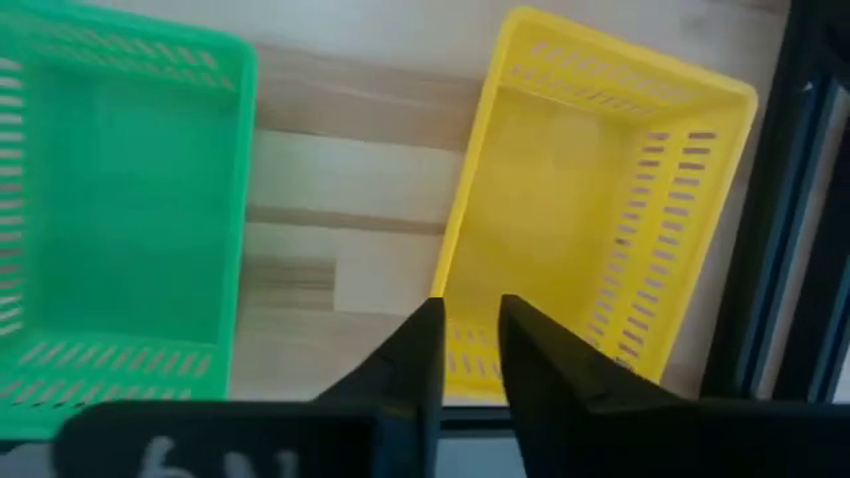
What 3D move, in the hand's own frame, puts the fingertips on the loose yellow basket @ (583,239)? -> Right 7.6 cm, down 3.0 cm and forward 13.5 cm.
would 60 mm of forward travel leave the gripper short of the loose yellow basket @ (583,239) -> Yep.
